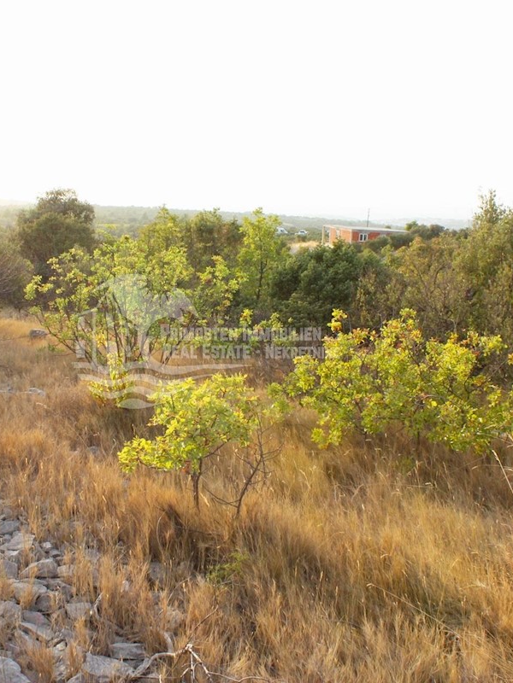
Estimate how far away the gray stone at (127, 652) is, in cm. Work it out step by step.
Endpoints: (110, 651), (145, 652)
True size ≈ 17.1 cm
Size in pixels = √((145 - 110)² + (652 - 651)²) = 35 px
Focal length ≈ 500 px
Distance = focal length × true size / size in pixels = 500 × 17.1 / 35 = 244.3 cm
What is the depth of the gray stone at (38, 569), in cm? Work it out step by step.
Endpoints: (20, 573), (58, 572)
True size ≈ 22.6 cm
Size in pixels = √((58 - 20)² + (573 - 572)²) = 38 px
Distance = focal length × true size / size in pixels = 500 × 22.6 / 38 = 297.4 cm
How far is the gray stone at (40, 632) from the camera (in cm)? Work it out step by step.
Endpoints: (19, 626), (57, 638)
True size ≈ 19.8 cm
Size in pixels = √((57 - 19)² + (638 - 626)²) = 40 px
Distance = focal length × true size / size in pixels = 500 × 19.8 / 40 = 247.5 cm
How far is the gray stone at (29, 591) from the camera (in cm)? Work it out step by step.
Endpoints: (12, 591), (47, 591)
True size ≈ 18.7 cm
Size in pixels = 47 - 12 = 35 px
Distance = focal length × true size / size in pixels = 500 × 18.7 / 35 = 267.1 cm
